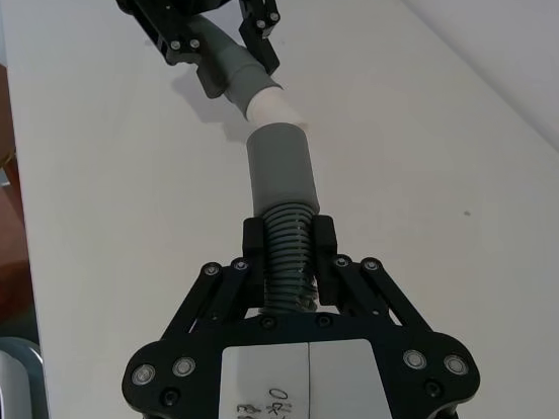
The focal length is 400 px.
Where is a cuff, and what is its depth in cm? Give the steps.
Pixel: (281, 167)
Edges: (250, 173), (311, 166)
Size in the image = sqrt((311 - 250)**2 + (173 - 166)**2) = 61 px
True size ~ 2.7 cm
Depth = focal length * true size / size in the image = 400 * 2.7 / 61 = 17.7 cm
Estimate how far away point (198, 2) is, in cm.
21.9
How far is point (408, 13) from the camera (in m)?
0.467
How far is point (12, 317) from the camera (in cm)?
99.6
